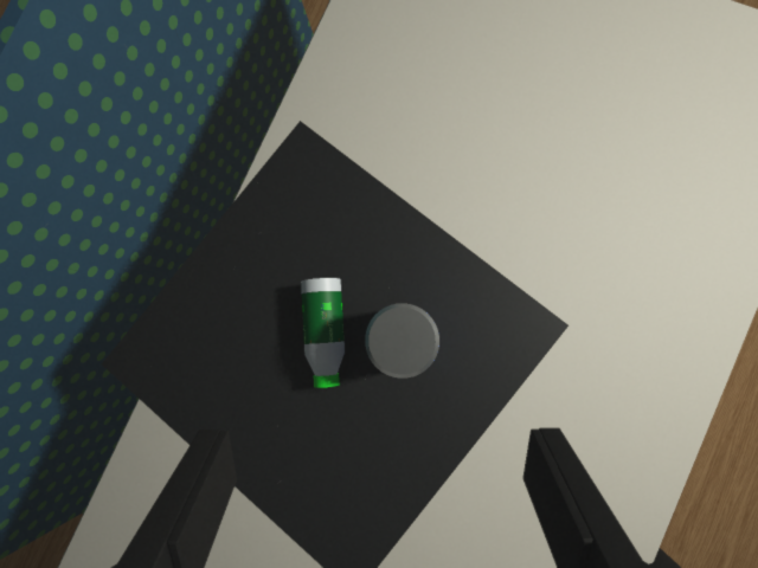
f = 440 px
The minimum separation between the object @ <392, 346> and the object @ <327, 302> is 3.5 cm.
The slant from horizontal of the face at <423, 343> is 0°.
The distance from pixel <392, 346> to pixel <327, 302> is 11.2 cm.
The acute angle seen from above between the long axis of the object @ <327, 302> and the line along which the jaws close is 86°.
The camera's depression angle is 83°.
